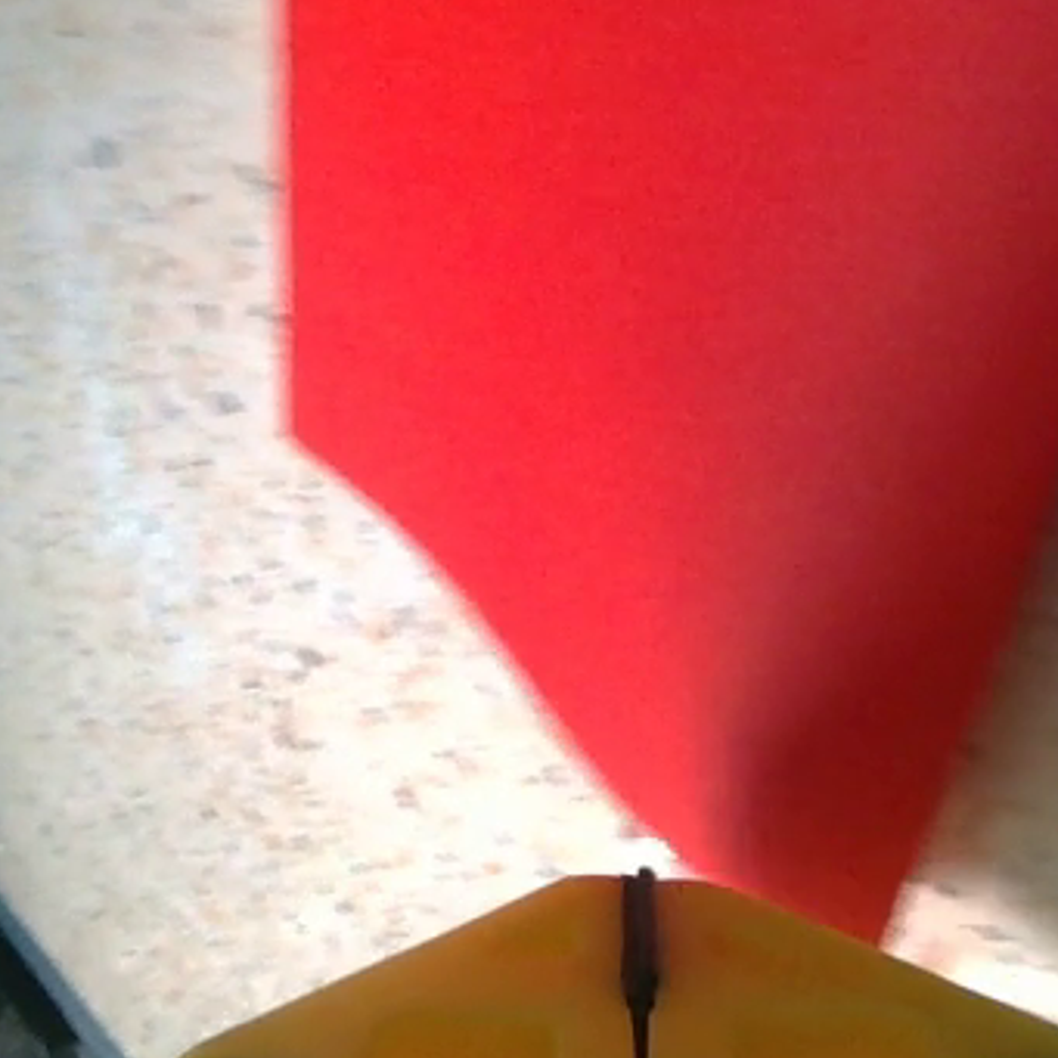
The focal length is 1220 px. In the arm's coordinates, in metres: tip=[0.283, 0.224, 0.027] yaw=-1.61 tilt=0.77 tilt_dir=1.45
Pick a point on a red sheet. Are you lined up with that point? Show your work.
Red sheet: at (749, 82)
Going straight down, the gripper lands at: (803, 817)
Error right in the picture ≈ -0.007 m
Error up in the picture ≈ 0.062 m
Picture right, in the arm's axes = (cos(yaw), sin(yaw)) = (cos(-1.61), sin(-1.61)) = (-0.039, -0.999)
Picture up, in the arm's axes = (-sin(yaw), cos(yaw)) = (0.999, -0.039)
Move = error right × picture right + error up × picture up = -0.007 × (-0.039, -0.999) + 0.062 × (0.999, -0.039) = (0.062, 0.005) m
New position = tip + move = (0.283, 0.224) + (0.062, 0.005) = (0.345, 0.229) m
Length of the move = √(0.062² + 0.005²) = 0.062 m
Lined up (within 0.02 m)? 0.062 ≥ 0.02, so no
